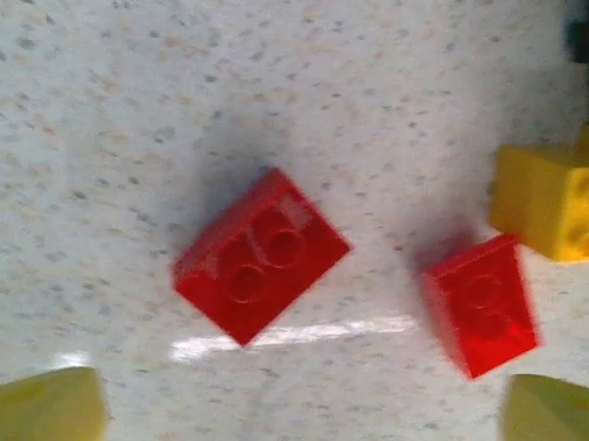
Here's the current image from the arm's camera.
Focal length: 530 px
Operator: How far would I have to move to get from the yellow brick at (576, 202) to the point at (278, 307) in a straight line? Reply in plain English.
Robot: The distance separating the yellow brick at (576, 202) and the point at (278, 307) is roughly 0.098m.
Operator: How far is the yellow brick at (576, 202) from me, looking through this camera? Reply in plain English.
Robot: The distance from the camera to the yellow brick at (576, 202) comes out to 0.163m.
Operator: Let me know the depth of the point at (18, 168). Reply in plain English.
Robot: From the lens, the point at (18, 168) is about 0.159m away.
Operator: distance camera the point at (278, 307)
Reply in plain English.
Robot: The photo places the point at (278, 307) at a depth of 0.170m.
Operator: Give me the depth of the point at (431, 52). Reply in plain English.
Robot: Measured from the camera, the point at (431, 52) is 0.177m away.
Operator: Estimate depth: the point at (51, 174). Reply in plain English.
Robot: From the look of it, the point at (51, 174) is 0.162m from the camera.
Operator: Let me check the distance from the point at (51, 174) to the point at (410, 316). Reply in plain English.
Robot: In the real scene, the point at (51, 174) and the point at (410, 316) are separated by 0.139m, point to point.
